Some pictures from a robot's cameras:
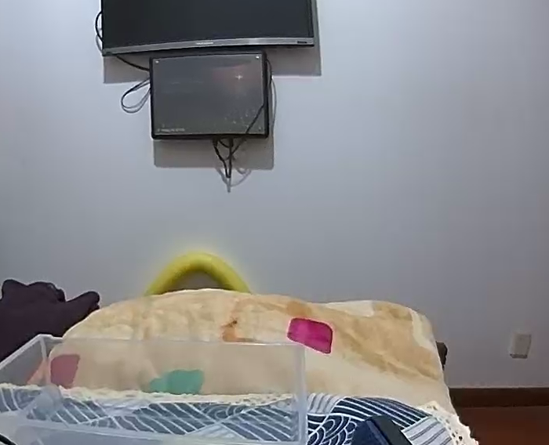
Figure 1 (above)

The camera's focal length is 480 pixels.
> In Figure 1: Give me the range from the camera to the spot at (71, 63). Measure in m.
1.60m.
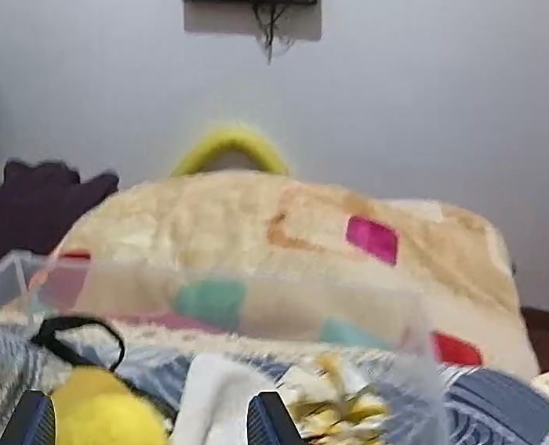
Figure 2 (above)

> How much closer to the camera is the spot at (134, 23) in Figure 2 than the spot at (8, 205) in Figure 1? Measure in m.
0.27m.
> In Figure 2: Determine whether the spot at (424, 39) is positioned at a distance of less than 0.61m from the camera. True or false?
False.
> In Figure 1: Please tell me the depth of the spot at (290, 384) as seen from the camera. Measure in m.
0.42m.
